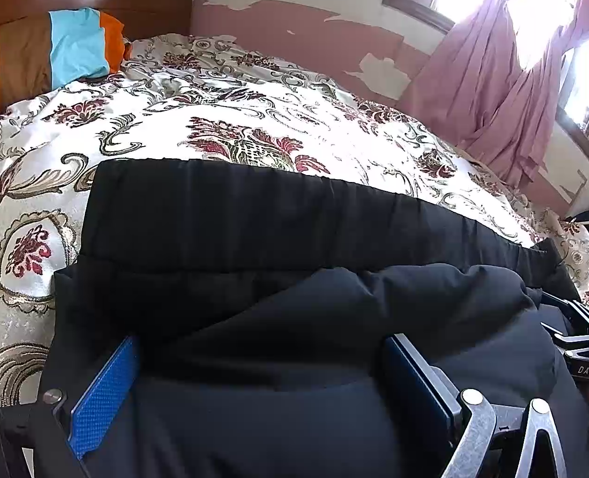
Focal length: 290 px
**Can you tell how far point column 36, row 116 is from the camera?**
About 32.9 cm.

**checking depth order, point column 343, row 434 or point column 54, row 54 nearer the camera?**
Closer: point column 343, row 434

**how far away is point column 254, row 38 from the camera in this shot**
Close to 107.8 cm.

